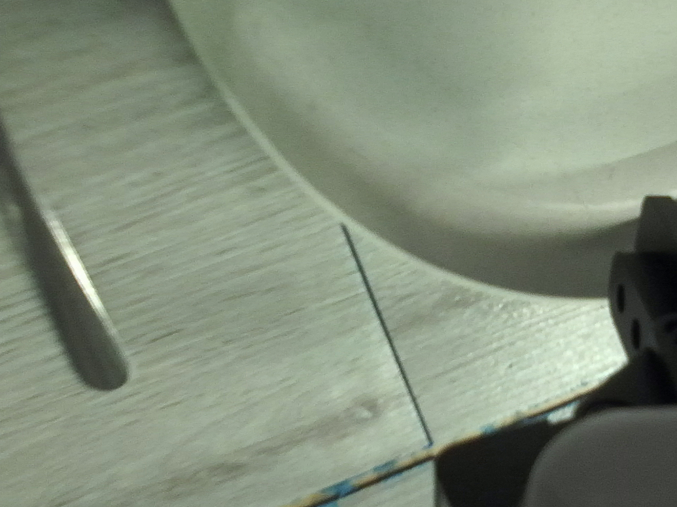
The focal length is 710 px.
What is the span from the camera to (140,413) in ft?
0.747

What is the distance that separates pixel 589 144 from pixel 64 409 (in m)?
0.177

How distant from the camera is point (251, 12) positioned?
181 mm

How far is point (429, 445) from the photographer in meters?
0.246

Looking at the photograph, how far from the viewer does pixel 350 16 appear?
0.185 meters

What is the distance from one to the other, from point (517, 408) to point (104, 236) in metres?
0.145

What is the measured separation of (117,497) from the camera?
0.239m

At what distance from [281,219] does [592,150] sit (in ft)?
0.312

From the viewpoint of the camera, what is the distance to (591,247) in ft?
0.687

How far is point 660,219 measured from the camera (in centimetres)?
13.6

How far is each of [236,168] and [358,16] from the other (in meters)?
0.053

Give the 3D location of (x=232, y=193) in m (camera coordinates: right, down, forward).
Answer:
(-0.029, -0.017, 0.203)

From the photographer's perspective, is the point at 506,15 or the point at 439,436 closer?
the point at 506,15

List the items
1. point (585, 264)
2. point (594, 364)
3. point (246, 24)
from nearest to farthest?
point (246, 24) < point (585, 264) < point (594, 364)

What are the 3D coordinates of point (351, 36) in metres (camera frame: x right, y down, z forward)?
(0.004, -0.057, 0.187)

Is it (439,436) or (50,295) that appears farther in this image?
(439,436)

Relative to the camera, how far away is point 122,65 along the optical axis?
7.40 inches

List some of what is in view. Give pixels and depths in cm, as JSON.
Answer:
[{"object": "fork", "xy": [12, 201], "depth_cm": 19.8}, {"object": "plate", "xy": [445, 71], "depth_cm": 19.3}]
